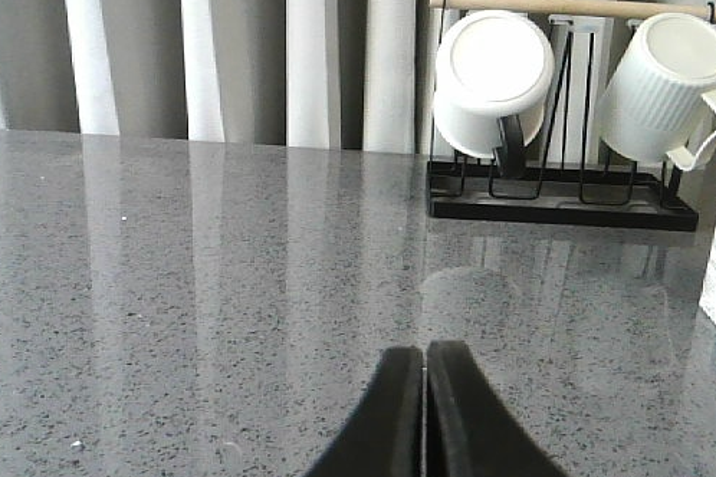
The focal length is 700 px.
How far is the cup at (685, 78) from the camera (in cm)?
54.0
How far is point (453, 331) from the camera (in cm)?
40.9
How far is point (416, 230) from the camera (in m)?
0.555
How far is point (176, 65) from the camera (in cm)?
77.5
